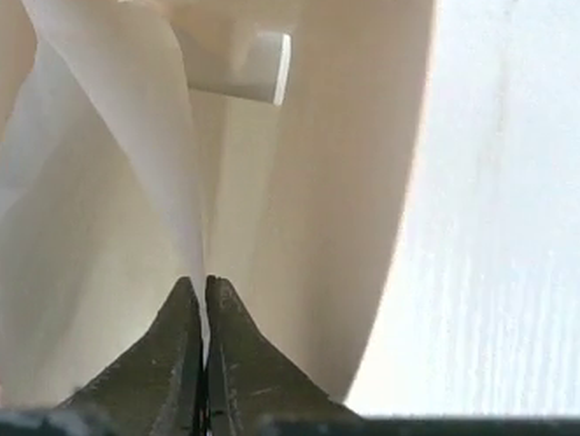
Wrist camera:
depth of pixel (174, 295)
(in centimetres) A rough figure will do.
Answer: about 13 cm
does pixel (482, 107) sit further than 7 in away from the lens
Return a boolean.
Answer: true
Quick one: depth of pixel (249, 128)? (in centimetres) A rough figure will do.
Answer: about 21 cm
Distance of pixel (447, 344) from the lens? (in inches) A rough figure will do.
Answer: about 9 in
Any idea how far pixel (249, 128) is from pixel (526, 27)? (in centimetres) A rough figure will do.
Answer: about 10 cm
